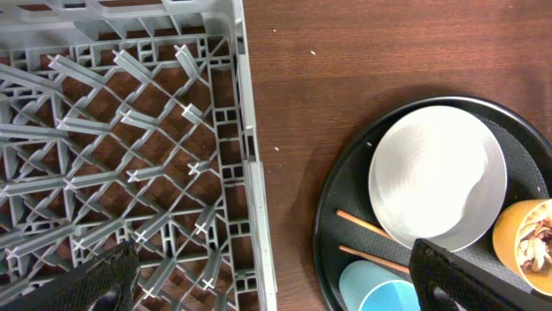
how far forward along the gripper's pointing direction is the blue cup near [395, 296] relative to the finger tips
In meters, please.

That'd be 0.134 m.

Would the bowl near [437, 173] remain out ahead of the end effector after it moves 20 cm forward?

yes

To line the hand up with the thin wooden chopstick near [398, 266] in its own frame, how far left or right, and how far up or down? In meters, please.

Move the gripper 0.158 m to the right and 0.217 m down.

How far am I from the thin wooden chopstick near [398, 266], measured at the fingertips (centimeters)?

Estimated at 33.0 cm.

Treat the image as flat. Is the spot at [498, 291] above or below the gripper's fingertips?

The spot at [498, 291] appears below the gripper's fingertips in the image.

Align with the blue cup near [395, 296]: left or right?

Right, as far as I can tell.

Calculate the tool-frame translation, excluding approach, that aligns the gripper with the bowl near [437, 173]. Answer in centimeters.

The in-plane displacement from the gripper axis to the bowl near [437, 173] amounts to 21.3 cm to the right and 11.0 cm down.

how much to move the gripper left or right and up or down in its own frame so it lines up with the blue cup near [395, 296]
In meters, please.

Aligning the claw with the blue cup near [395, 296] in the gripper's own frame takes 0.130 m to the right and 0.198 m down.

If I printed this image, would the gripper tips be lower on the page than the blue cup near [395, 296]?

No.

